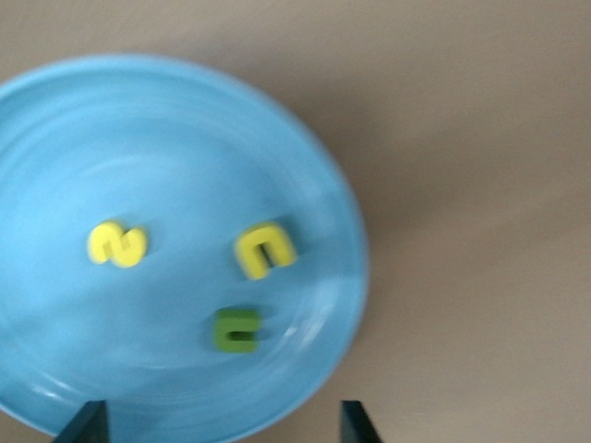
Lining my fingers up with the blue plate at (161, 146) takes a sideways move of twenty-eight millimetres to the left.
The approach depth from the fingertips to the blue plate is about twenty-two millimetres.
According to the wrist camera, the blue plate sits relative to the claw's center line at one hundred seven millimetres up.
